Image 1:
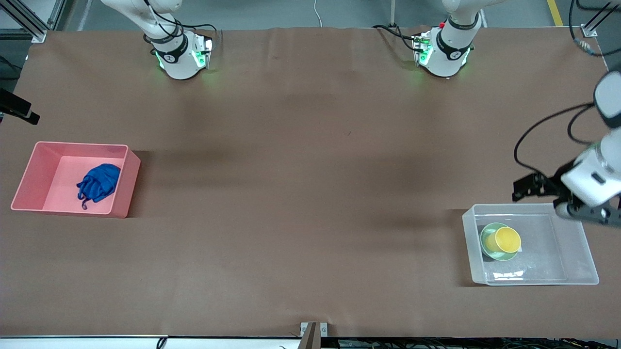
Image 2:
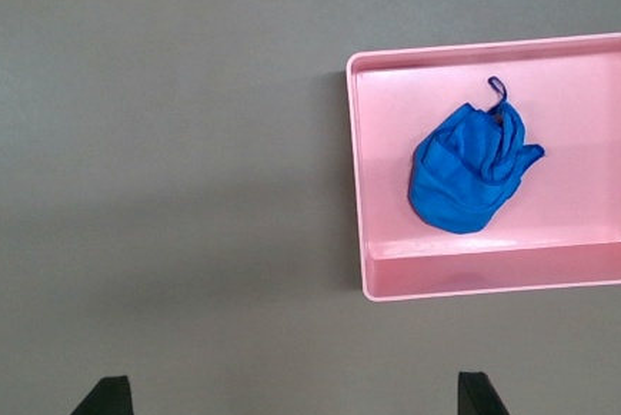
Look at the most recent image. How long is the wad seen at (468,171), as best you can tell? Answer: Approx. 15.3cm.
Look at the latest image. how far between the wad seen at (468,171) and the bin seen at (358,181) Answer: Approx. 13.3cm.
